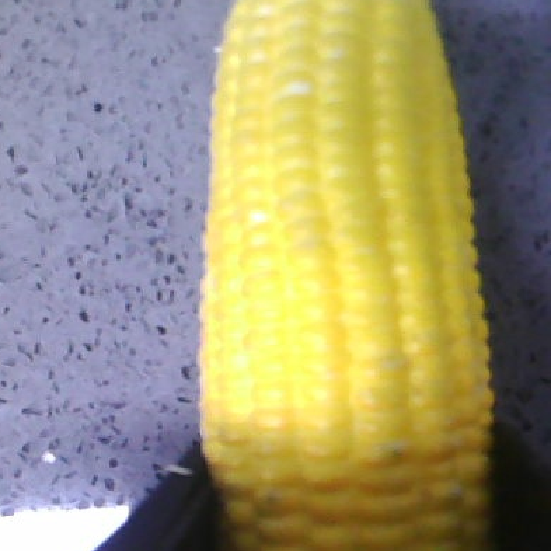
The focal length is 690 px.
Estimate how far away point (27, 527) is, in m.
0.14
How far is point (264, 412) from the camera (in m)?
0.10
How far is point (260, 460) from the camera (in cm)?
9.5
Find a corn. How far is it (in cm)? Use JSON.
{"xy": [342, 335], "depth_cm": 9.4}
